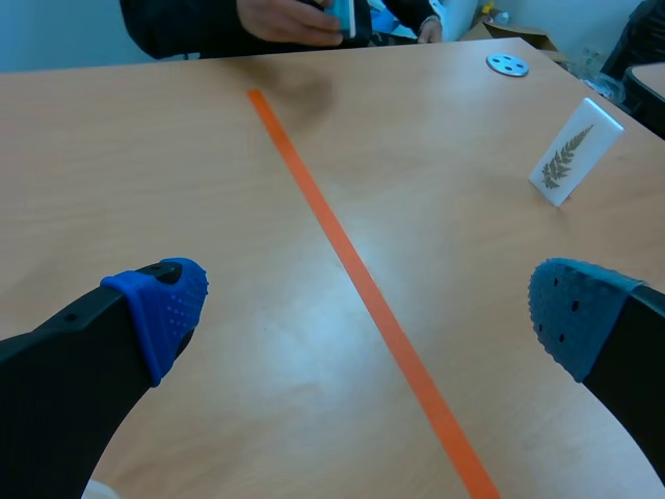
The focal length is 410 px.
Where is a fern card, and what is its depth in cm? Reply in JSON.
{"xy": [576, 151], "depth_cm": 45.8}
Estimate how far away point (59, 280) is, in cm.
34.1
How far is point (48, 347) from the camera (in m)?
0.067
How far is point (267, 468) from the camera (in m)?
0.278
